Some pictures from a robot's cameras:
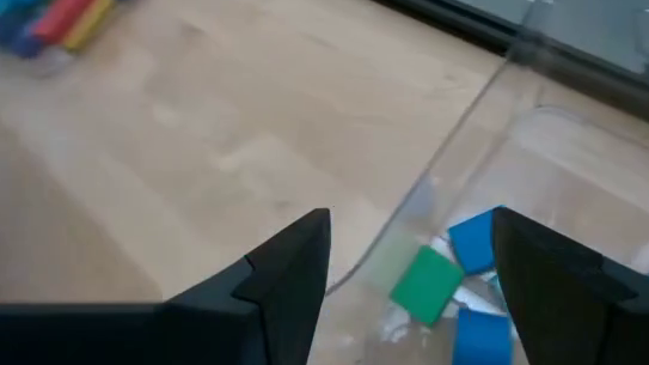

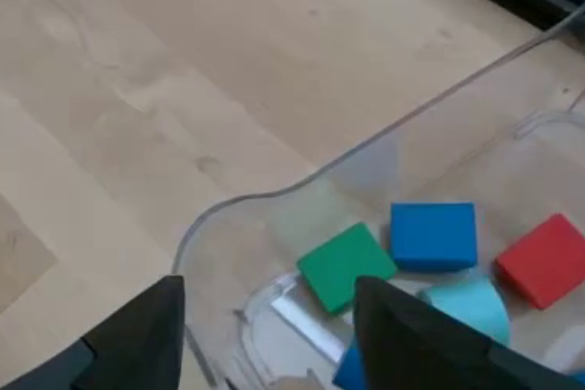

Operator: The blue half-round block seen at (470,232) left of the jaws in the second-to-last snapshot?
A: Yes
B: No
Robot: B
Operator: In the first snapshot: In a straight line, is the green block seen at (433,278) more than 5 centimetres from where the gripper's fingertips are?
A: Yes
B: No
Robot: A
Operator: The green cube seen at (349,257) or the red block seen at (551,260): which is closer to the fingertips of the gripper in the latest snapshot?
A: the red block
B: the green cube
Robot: B
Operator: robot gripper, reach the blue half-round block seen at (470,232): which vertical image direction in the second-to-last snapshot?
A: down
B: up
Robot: A
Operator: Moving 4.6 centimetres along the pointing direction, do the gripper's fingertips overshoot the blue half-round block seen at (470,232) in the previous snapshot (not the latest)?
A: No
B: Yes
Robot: A
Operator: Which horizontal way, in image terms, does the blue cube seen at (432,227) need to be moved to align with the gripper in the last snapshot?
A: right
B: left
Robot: B
